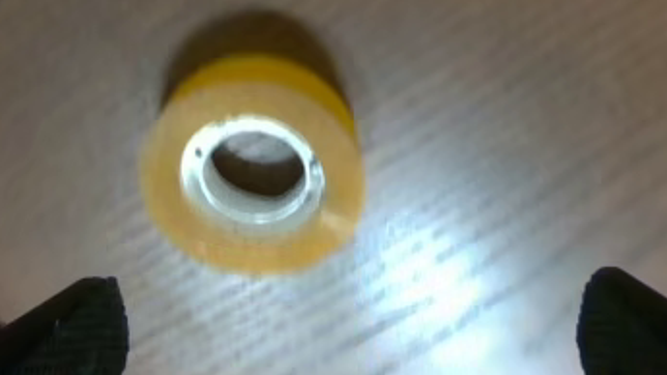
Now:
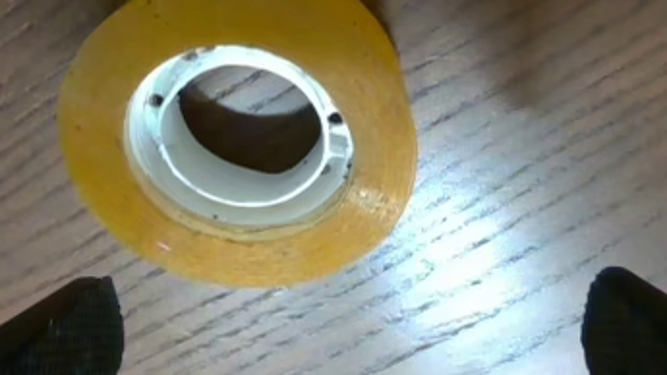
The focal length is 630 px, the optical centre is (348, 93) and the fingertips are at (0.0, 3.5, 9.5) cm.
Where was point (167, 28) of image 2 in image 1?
[207, 108]
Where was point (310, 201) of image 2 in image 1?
[297, 219]
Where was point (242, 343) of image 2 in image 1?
[249, 324]
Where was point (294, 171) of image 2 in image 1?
[286, 198]
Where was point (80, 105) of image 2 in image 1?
[153, 159]
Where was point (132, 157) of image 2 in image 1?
[184, 190]
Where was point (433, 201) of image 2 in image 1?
[382, 219]
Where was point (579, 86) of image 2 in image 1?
[471, 141]
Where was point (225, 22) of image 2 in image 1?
[245, 105]
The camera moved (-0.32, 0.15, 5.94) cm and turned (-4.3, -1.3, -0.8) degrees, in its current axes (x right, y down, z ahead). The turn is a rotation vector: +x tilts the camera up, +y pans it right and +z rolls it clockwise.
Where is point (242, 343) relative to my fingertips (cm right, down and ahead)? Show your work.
In image 1: (249, 324)
Lens distortion: small
Without the rotation = (249, 324) rotated by (4.3, 1.3, 0.8) degrees = (263, 270)
Parallax in y = 270 - 343 = -73 px
Pixels from centre = 270 - 93 = 177 px
Depth = (focal length × move down - pixels from centre × move ahead) / parallax = (630 × 0.15 - 177 × 5.94) / (-73) = (94.5 - 1051.38) / (-73) = -956.88 / (-73) = 13.1 cm
Right of the camera = (x - centre x) × depth / focal length = (242 - 348) × 13.1 / 630 = -2.2 cm
Down from the camera = (y - centre y) × depth / focal length = (343 - 93) × 13.1 / 630 = 5.2 cm
Offset = (right, down, depth) - fingertips = (-2.2, 5.2, 13.1) - (0.0, 3.5, 9.5) = (-2.2, 1.7, 3.6) cm
Is that point where the fingertips would close? no
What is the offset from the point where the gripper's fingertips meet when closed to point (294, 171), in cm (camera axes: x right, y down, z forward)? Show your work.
In image 1: (286, 198)
Lens distortion: small
Without the rotation = (286, 198) rotated by (4.3, 1.3, 0.8) degrees = (300, 149)
Parallax in y = 149 - 171 = -22 px
Pixels from centre = 149 - 93 = 56 px
Depth = (focal length × move down - pixels from centre × move ahead) / parallax = (630 × 0.15 - 56 × 5.94) / (-22) = (94.5 - 332.64) / (-22) = -238.14 / (-22) = 10.8 cm
Right of the camera = (x - centre x) × depth / focal length = (294 - 348) × 10.8 / 630 = -0.9 cm
Down from the camera = (y - centre y) × depth / focal length = (171 - 93) × 10.8 / 630 = 1.3 cm
Offset = (right, down, depth) - fingertips = (-0.9, 1.3, 10.8) - (0.0, 3.5, 9.5) = (-0.9, -2.2, 1.3) cm
Is that point where the fingertips would close? no
